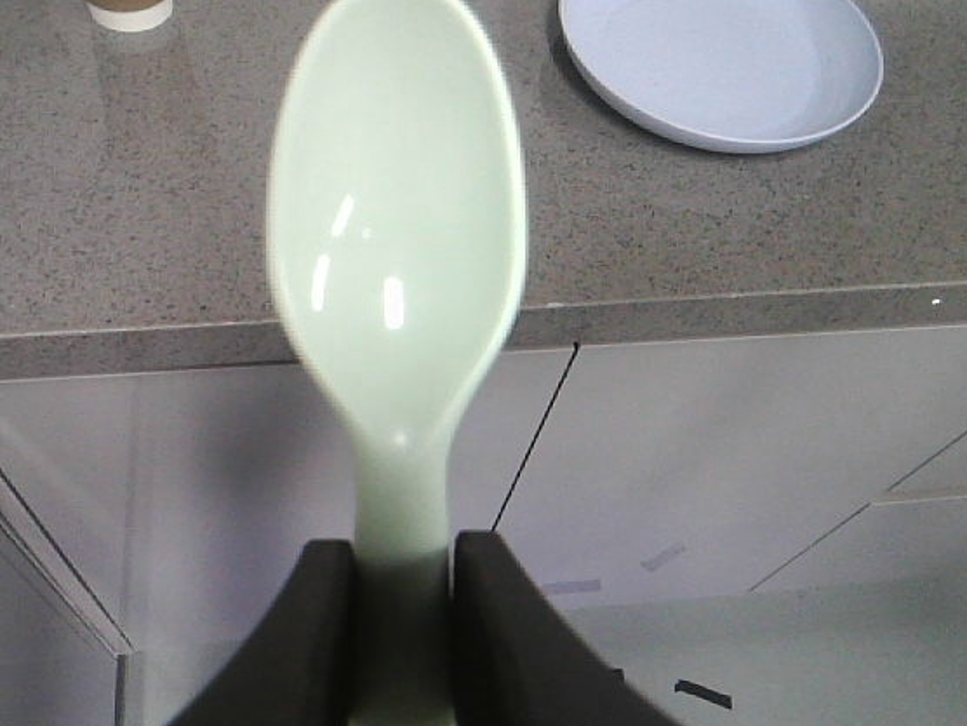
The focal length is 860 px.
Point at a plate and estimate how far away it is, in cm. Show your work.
Pixel: (717, 73)
Edges: (583, 74), (882, 74)
Apparent span = 882 − 583 = 299 px
Real span ≈ 20.5 cm
Distance = focal length × real span ÷ apparent span = 860 × 20.5 ÷ 299 = 59.0 cm
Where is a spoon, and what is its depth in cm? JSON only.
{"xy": [395, 195], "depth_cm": 11.3}
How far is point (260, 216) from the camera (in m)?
0.52
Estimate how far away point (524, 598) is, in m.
0.10
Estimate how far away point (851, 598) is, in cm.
128.2
